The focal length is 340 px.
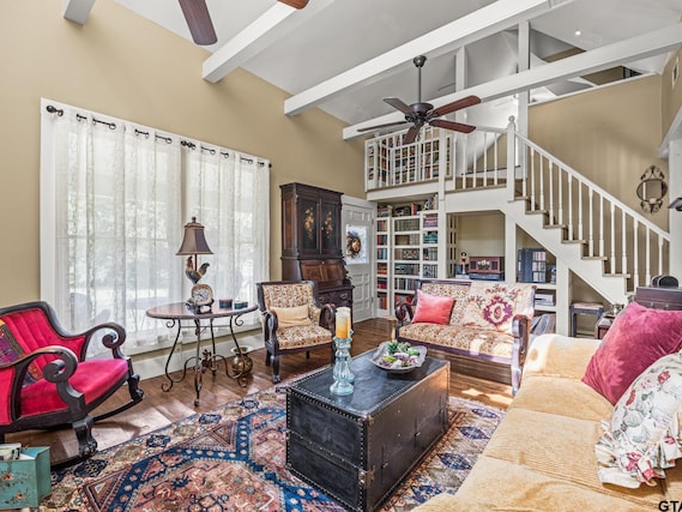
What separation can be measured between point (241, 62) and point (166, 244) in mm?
2010

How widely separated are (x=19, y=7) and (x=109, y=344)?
2.71 meters

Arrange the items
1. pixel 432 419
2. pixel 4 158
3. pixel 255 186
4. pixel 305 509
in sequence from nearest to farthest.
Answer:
1. pixel 305 509
2. pixel 432 419
3. pixel 4 158
4. pixel 255 186

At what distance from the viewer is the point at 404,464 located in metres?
1.78

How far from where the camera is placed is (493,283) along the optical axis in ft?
11.8

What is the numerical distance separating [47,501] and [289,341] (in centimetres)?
189

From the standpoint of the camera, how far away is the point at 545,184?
4.97 metres

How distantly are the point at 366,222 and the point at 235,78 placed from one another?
3.11 meters

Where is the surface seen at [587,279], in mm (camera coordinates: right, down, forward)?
(2930, 284, 4044)

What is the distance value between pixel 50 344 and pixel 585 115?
271 inches

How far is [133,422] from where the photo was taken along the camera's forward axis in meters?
2.39

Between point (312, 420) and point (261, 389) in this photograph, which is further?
point (261, 389)

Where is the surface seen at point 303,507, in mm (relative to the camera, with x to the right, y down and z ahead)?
(-178, 1203, 1602)

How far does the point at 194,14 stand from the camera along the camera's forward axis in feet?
5.64

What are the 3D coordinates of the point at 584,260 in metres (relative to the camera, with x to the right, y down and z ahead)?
(2.89, 0.06, 4.05)

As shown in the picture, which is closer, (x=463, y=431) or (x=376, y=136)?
(x=463, y=431)

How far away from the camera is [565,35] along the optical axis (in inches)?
189

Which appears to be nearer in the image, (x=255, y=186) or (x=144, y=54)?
(x=144, y=54)

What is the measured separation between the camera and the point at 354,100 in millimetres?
5438

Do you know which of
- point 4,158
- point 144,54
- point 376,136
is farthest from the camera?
point 376,136

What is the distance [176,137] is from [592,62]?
418 cm

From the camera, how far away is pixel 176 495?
5.46 ft

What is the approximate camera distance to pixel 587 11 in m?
4.13
